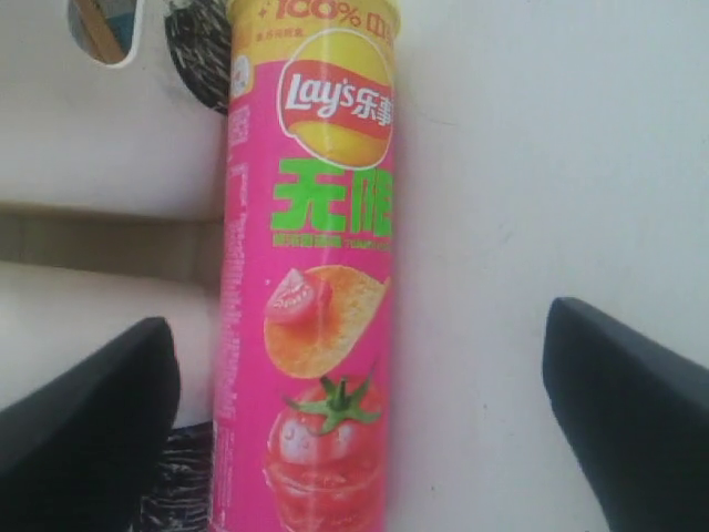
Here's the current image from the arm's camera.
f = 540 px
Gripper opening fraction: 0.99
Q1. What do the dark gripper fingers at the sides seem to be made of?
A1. They seem to be made of dark plastic or rubber.

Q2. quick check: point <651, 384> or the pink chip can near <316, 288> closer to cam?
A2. point <651, 384>

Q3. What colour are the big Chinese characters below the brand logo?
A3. Bright green

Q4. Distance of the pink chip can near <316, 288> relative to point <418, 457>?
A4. roughly 8 cm

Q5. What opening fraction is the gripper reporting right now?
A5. The gripper reports an opening fraction of 0.99.

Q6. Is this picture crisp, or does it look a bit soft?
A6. It looks a bit soft and hazy, with the fine print hard to read.

